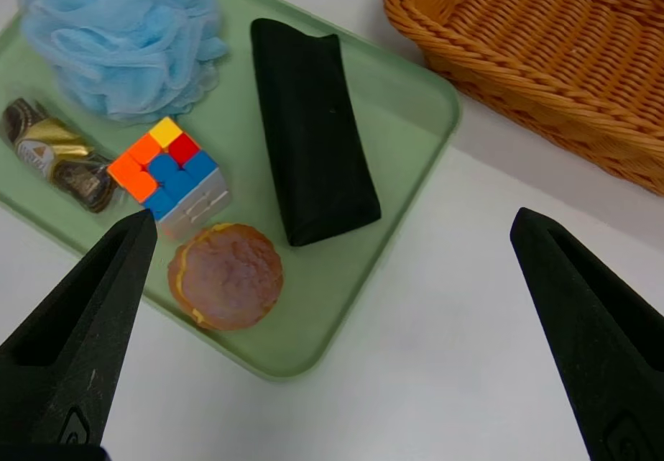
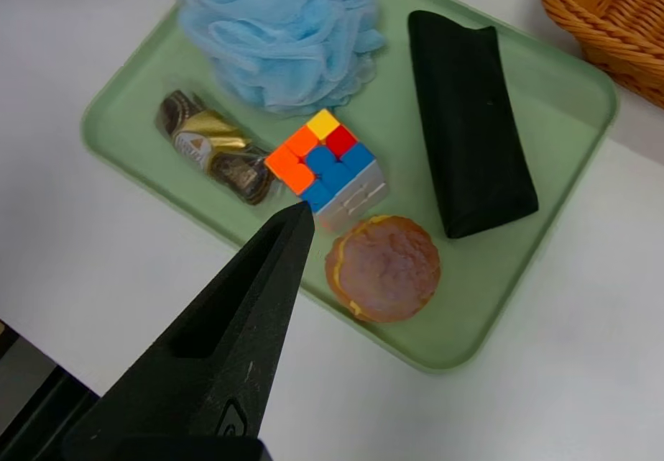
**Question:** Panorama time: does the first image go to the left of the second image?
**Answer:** no

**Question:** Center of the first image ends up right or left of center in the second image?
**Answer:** right

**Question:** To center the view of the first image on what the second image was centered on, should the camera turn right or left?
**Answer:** left

